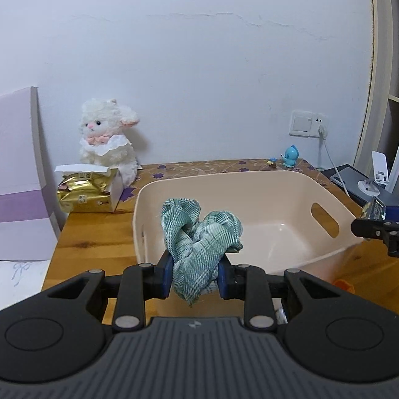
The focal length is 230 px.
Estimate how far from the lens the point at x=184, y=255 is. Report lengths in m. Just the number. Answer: 0.132
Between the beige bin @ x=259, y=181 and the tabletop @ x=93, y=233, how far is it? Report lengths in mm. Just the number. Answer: 328
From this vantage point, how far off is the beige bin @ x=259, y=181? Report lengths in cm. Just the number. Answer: 39.4
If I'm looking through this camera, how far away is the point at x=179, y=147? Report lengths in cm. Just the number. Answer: 67.5
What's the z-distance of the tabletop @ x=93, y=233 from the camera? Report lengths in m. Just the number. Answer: 0.412
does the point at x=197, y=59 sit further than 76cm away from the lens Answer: No.
